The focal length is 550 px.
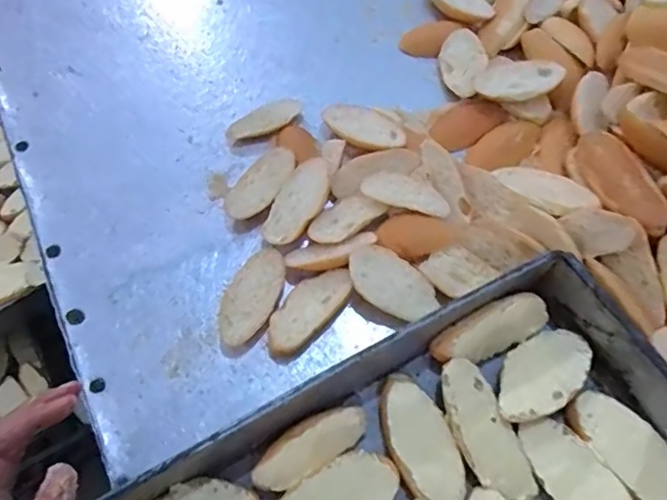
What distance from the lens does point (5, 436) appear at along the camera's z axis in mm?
292

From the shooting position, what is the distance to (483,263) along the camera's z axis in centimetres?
44.2

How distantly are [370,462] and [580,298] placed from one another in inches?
7.35

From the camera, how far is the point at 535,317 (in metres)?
0.411

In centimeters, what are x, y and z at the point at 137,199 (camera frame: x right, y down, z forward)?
(-17.5, -4.5, 47.9)

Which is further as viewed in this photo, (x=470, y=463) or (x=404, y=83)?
(x=404, y=83)

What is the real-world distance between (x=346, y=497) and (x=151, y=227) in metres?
0.264

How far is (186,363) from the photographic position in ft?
1.388

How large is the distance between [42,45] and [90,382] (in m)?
0.366

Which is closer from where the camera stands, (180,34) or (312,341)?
(312,341)

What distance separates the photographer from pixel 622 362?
1.273ft

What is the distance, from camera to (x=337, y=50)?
55.2cm

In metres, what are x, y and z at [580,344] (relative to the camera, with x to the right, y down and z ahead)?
(0.181, 0.068, 0.413)

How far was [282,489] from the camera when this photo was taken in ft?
1.215

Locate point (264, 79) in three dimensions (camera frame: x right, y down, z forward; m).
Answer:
(-0.070, -0.173, 0.538)

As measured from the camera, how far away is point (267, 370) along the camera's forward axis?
0.422 m

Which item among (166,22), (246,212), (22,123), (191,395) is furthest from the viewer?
(166,22)

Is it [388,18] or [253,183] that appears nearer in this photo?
[253,183]

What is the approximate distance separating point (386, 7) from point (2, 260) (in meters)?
0.536

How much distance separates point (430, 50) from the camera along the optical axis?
55.4 cm

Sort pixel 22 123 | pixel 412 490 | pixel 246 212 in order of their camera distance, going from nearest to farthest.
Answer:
pixel 412 490 → pixel 246 212 → pixel 22 123

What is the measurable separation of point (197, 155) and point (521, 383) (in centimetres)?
33.2

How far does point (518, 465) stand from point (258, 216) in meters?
0.266
